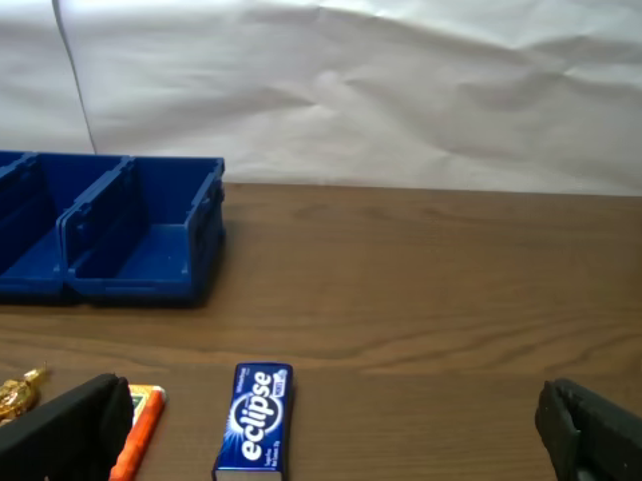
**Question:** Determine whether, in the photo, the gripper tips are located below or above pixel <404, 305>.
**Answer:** below

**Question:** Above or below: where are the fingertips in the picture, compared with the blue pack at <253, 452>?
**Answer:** above

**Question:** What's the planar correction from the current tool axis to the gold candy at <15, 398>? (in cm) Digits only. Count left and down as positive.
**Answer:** [20.6, 14.1]

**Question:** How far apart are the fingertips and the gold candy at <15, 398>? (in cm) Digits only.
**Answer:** 27.6

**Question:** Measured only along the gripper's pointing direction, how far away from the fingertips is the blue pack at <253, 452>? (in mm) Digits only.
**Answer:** 81

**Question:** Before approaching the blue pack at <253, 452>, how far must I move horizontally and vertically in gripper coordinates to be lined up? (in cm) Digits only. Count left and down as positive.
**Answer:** [4.8, 13.8]

